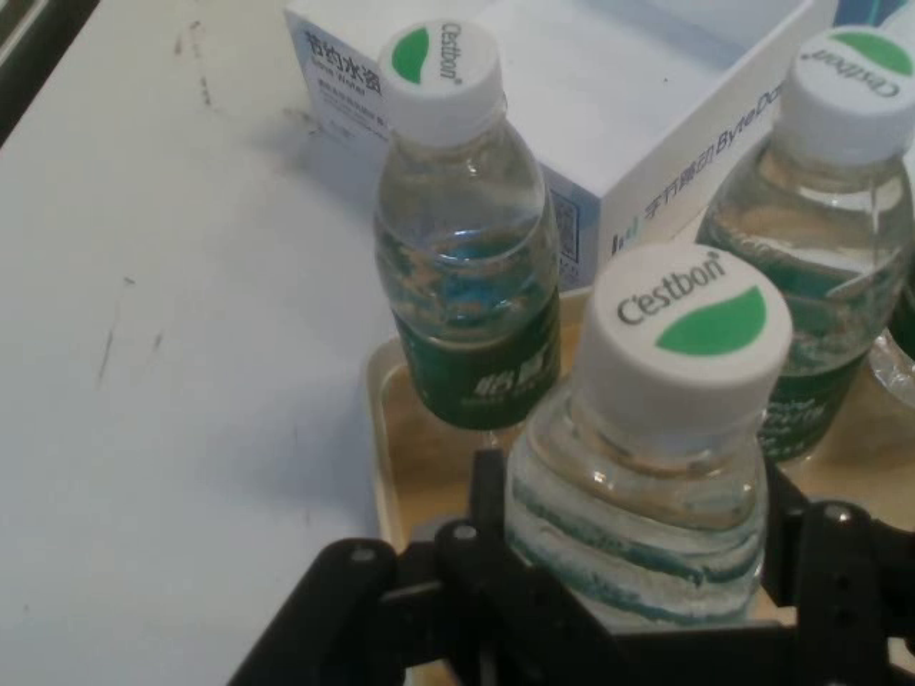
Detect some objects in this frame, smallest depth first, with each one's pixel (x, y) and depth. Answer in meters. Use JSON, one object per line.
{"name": "beige tray", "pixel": [867, 459], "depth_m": 0.349}
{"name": "white cardboard box", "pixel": [634, 113], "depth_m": 0.468}

